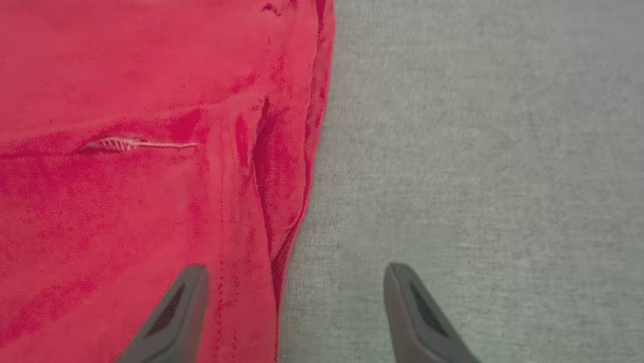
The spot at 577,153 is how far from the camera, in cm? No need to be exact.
About 19 centimeters.

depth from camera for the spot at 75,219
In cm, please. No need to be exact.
The depth is 16 centimeters.

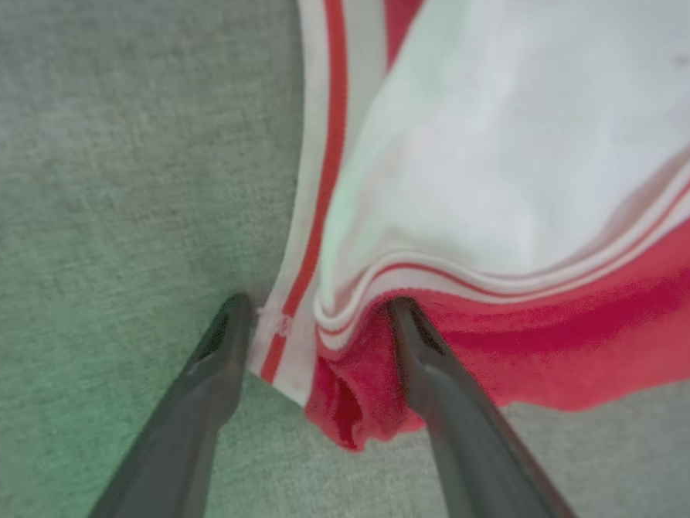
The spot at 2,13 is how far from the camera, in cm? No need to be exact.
About 7 centimeters.

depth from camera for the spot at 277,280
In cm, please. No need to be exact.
The depth is 9 centimeters.

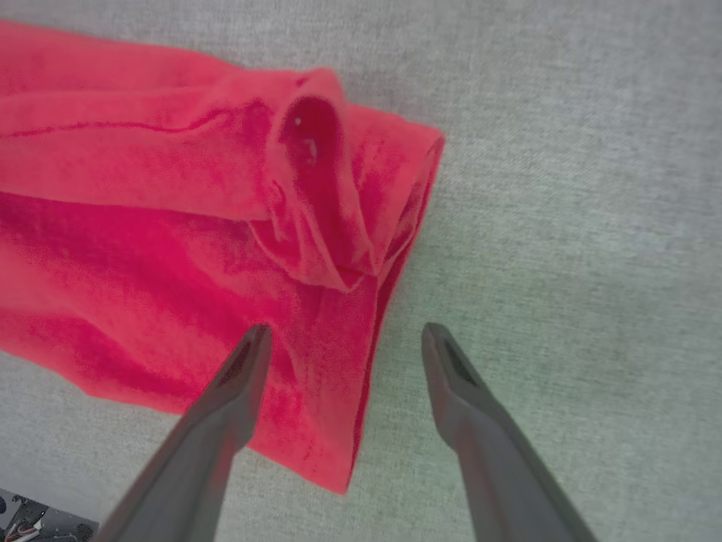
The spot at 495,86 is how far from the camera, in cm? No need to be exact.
About 12 centimeters.

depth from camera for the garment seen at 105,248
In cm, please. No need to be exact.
The depth is 13 centimeters.

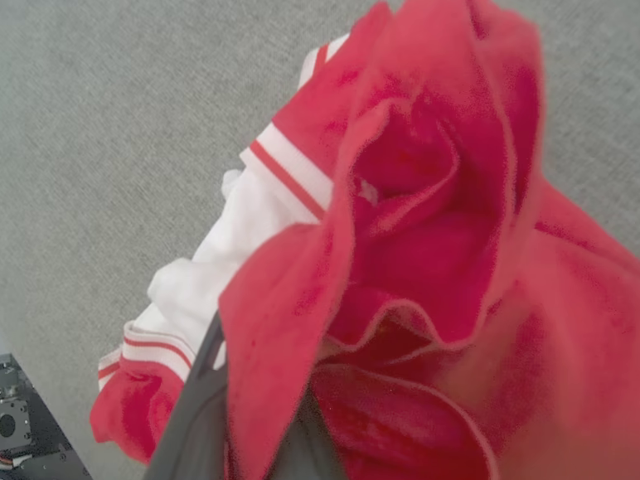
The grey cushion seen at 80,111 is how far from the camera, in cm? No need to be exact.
About 20 centimeters.

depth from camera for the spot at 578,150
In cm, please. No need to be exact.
The depth is 15 centimeters.

